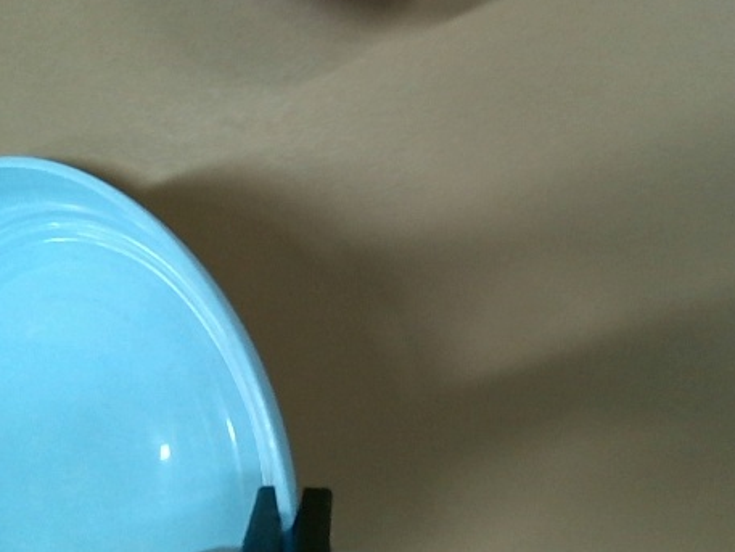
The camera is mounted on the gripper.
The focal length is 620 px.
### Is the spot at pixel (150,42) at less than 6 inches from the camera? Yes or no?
no

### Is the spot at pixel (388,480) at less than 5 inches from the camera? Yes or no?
no

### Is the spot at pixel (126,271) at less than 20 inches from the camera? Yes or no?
yes

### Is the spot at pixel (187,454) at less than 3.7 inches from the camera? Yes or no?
no

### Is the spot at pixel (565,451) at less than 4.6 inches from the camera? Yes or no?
no

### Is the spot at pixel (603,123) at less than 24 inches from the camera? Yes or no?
yes

